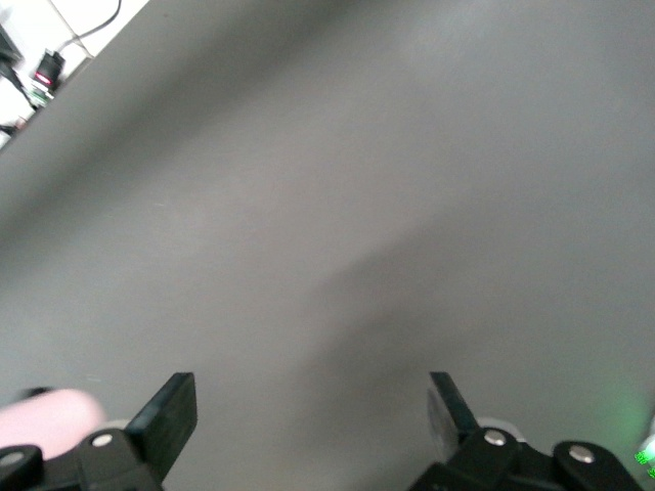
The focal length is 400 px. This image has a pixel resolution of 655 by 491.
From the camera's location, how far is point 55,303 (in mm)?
744

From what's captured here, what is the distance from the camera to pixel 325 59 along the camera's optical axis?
563 millimetres

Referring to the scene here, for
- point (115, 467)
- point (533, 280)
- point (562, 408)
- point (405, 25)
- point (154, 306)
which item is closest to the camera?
point (115, 467)

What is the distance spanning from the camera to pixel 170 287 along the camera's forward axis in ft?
2.269

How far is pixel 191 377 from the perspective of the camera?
0.607 feet

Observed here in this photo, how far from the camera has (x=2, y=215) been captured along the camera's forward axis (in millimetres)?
715

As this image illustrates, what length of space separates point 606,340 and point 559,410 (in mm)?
137

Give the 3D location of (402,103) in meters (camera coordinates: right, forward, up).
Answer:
(0.103, 0.560, 0.203)

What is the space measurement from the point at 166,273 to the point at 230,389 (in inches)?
9.43

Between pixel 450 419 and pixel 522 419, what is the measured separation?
639mm

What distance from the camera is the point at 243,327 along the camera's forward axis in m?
0.686

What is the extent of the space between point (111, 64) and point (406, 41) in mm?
455

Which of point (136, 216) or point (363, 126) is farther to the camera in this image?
point (136, 216)

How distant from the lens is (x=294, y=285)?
652 millimetres

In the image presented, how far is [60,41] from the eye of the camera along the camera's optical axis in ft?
2.038

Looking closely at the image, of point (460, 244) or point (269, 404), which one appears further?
point (269, 404)

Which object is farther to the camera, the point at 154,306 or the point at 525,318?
the point at 154,306

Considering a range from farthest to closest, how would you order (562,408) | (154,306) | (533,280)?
(154,306) > (562,408) > (533,280)

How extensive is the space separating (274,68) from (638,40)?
18.76 inches

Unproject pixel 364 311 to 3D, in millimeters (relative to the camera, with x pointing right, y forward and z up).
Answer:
(56, 642, -104)

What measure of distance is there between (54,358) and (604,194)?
999mm

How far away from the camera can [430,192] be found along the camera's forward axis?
1.911 ft

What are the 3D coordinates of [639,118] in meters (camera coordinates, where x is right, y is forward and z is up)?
(0.406, 0.516, 0.170)
